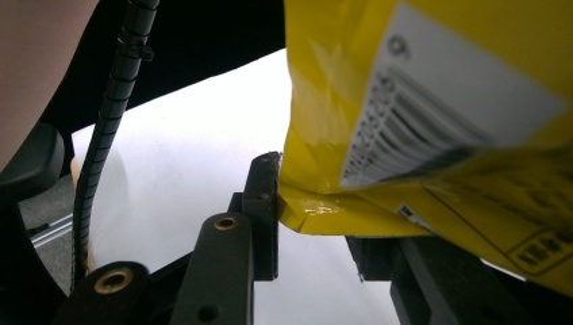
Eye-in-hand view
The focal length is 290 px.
Is the bag at pixel <419, 115> less than 6 centimetres out from the lens? Return a boolean. Answer: True
From where this photo was taken, how far away is the spot at <230, 264>? (in centimeters) Leave out the unit. Answer: 6.0
checking depth order, the spot at <123, 149> or the spot at <118, 209> nearer the camera? Answer: spot at <118, 209>
So which is further, the spot at <176, 142> or the spot at <172, 287>? Answer: spot at <176, 142>
How far off is the spot at <302, 304> from whoever took this picture? (in centimeters) Leave out the unit. Answer: 18.9
How much distance separates the camera from the spot at <414, 301>? (in centimeters) Leave out the unit. Answer: 6.9
